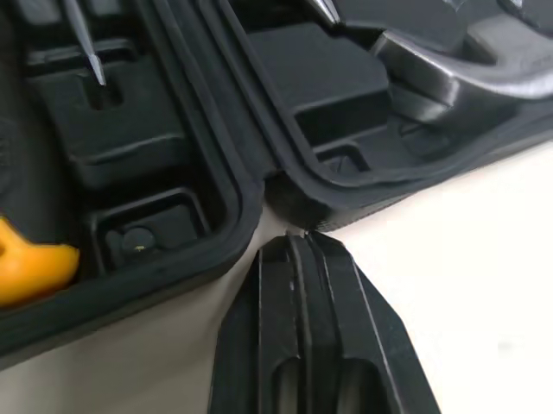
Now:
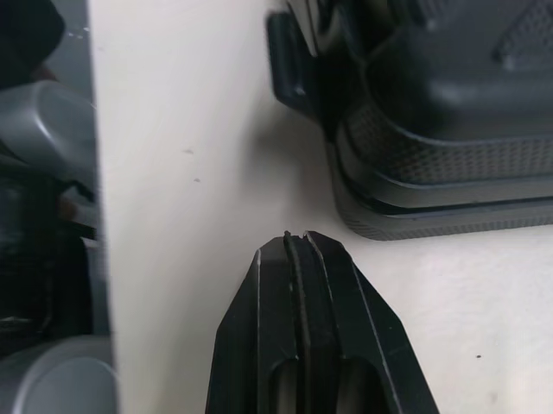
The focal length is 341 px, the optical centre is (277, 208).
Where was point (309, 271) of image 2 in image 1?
on the gripper
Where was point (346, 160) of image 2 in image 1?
on the gripper
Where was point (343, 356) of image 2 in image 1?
on the gripper
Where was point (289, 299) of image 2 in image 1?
on the gripper
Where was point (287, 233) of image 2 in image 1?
on the gripper
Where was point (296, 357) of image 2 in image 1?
on the gripper
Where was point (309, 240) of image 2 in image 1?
on the gripper
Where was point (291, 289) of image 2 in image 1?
on the gripper
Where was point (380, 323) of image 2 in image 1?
on the gripper
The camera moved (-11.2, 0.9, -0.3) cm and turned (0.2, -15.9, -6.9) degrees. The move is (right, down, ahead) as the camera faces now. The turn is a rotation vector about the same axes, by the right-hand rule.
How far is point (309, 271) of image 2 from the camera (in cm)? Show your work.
Same point in image 1: it moves with the camera, so can't triangulate
Estimated depth ≈ 7.0 cm
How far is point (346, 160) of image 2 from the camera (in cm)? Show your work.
Same point in image 1: it moves with the camera, so can't triangulate
Estimated depth ≈ 7.1 cm
